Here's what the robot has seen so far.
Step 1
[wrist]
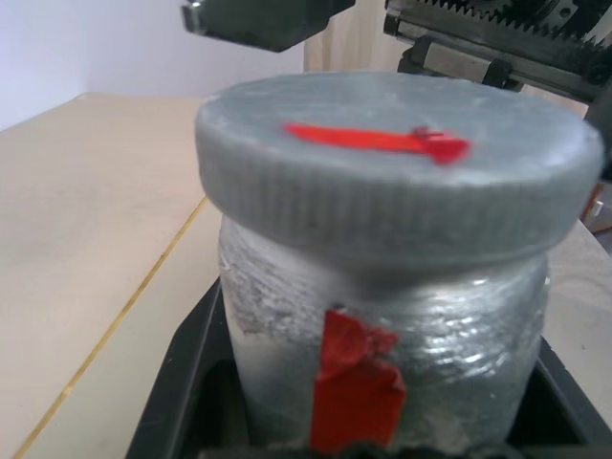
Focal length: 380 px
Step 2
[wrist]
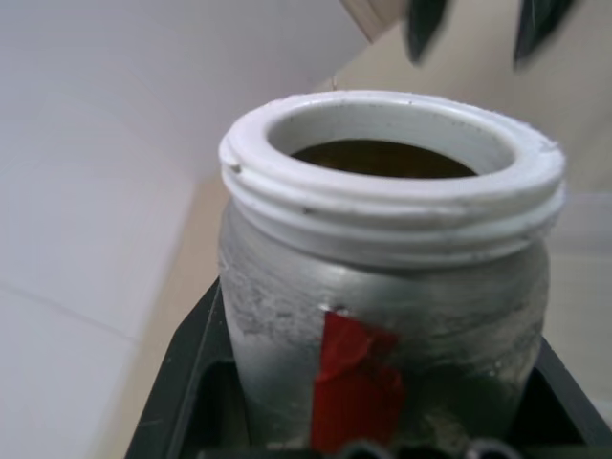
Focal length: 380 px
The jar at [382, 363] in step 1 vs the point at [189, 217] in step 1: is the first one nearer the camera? yes
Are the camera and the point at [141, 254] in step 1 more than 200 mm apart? yes
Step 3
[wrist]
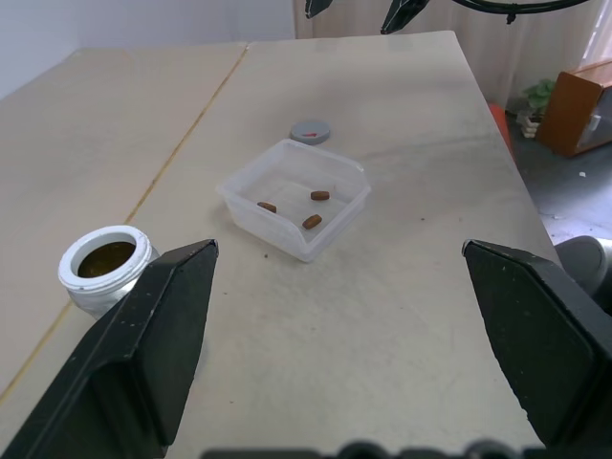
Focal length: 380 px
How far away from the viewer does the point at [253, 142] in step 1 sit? 57 mm from the camera.
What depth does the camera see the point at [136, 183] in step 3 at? The depth is 412 mm.
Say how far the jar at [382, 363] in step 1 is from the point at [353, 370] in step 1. Estimated: 5 mm.
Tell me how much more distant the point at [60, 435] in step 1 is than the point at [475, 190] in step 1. That's about 157 mm.
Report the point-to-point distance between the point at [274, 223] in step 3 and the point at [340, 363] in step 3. It's about 119 mm.
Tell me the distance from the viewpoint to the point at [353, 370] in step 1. I'd say 59 mm.
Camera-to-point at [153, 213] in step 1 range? The camera is 391 mm from the point at [153, 213] in step 1.
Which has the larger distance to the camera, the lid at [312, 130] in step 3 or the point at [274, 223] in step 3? The farther one is the lid at [312, 130] in step 3.
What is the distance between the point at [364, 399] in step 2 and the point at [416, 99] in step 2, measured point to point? Best guess: 50 mm.
